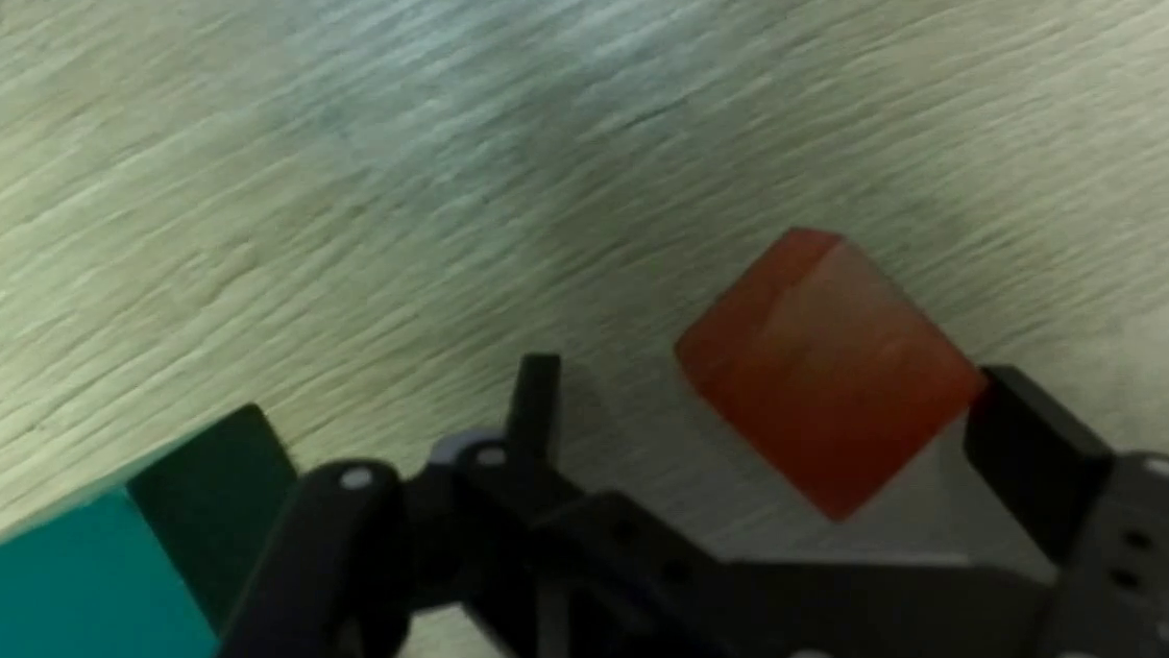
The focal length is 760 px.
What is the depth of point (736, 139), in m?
0.17
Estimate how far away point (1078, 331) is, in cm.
17.8
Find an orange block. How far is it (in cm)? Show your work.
Position in the image: (821, 363)
Endpoints: (738, 280), (913, 455)
Span in the image = √((913 − 738)² + (455 − 280)²) = 247 px
Physical span ≈ 4.9 cm
Depth = focal length × physical span ÷ span in the image = 760 × 4.9 ÷ 247 = 15.1 cm
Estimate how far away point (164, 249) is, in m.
0.17
